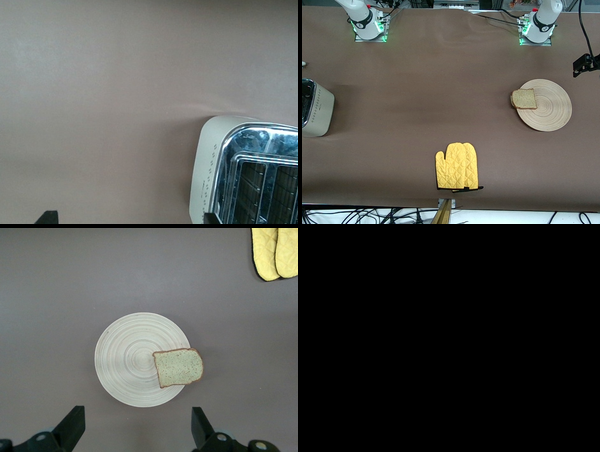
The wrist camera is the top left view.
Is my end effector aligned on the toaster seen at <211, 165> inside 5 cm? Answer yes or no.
no
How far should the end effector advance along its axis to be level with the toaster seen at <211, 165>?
22.3 cm
